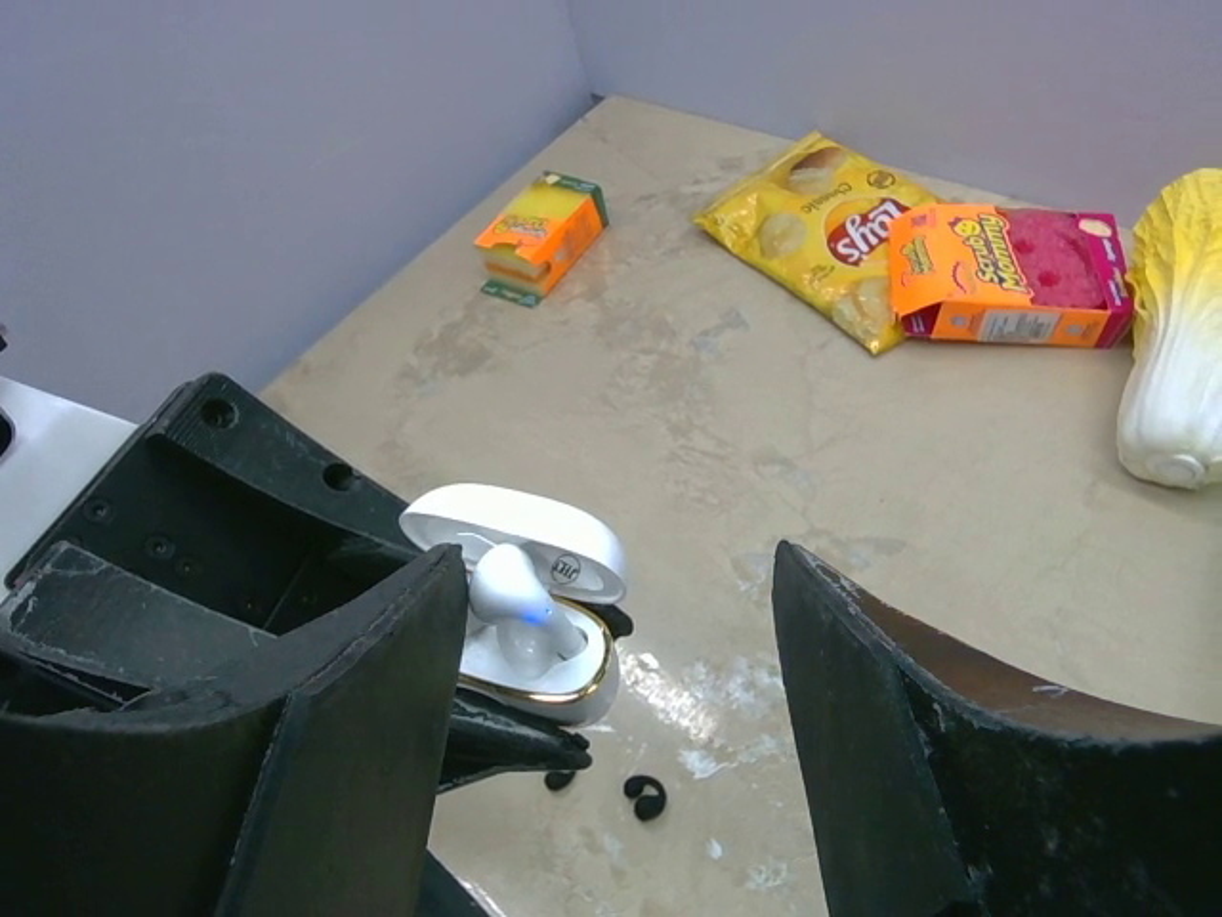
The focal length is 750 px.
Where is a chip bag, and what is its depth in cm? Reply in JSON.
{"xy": [808, 220], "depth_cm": 66.0}
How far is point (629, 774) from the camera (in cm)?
45.6
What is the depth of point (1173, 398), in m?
0.450
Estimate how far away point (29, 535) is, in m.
0.166
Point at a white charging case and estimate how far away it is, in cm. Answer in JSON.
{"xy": [575, 553], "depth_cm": 15.1}
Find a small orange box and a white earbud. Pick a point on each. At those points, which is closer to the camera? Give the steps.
Small orange box: at (961, 287), depth ≈ 54.8 cm
White earbud: at (537, 635), depth ≈ 15.3 cm
Compare the depths: 15.3 < 54.8
Closer to the camera: white earbud
